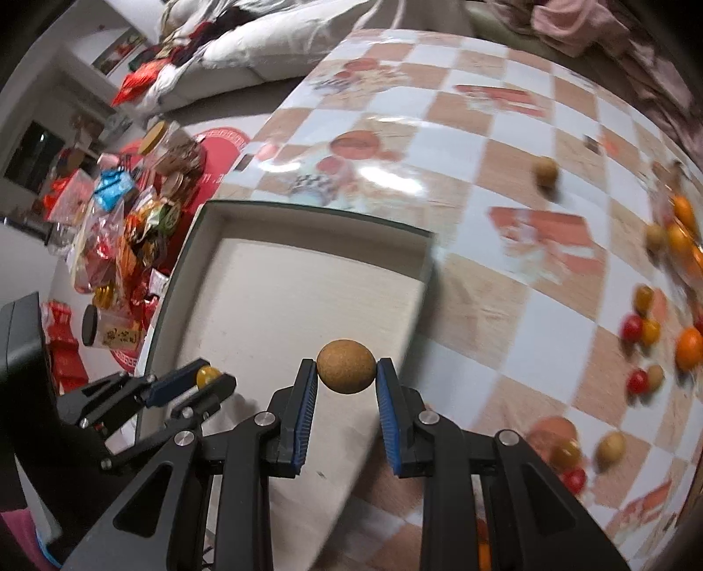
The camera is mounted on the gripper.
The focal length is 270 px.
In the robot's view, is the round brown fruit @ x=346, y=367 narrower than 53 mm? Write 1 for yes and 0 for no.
1
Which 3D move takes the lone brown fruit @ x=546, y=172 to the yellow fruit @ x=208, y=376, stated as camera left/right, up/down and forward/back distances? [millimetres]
253 mm left, 152 mm down, 19 mm forward.
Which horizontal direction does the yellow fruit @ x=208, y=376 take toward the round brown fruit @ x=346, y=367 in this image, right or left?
Right.
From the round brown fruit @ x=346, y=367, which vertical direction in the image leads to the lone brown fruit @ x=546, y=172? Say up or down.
Up.
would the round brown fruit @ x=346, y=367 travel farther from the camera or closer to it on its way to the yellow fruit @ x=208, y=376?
Farther.
